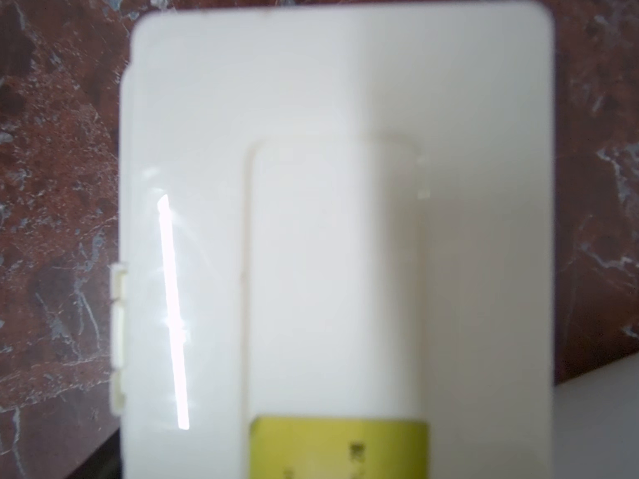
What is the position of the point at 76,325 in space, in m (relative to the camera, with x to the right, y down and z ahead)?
(-0.125, 0.041, 0.133)

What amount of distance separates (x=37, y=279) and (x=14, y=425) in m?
0.07

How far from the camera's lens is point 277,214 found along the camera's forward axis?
54 millimetres

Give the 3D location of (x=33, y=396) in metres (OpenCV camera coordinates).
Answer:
(-0.146, 0.075, 0.129)

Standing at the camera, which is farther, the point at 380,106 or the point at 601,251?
the point at 601,251

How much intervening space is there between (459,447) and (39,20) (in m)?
0.24

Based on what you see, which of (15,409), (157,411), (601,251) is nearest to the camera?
(157,411)

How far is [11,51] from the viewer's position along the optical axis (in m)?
0.13

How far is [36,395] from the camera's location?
130mm

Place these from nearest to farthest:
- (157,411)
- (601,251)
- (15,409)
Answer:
(157,411), (15,409), (601,251)

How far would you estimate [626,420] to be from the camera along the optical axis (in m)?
0.12

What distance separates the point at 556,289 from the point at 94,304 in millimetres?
243

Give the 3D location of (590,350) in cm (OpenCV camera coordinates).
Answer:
(14.3, 5.5, 16.0)

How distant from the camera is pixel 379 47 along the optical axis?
5.5cm

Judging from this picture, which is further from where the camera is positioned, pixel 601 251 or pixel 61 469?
pixel 601 251

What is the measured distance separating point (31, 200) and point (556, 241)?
0.917ft

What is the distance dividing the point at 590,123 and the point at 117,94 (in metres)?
0.26

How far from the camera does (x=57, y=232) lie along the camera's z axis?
0.438 feet

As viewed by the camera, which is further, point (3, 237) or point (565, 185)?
point (565, 185)

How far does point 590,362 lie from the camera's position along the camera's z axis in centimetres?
16.0

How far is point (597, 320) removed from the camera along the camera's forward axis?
0.16 metres

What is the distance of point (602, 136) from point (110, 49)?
271 mm

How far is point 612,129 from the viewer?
167mm
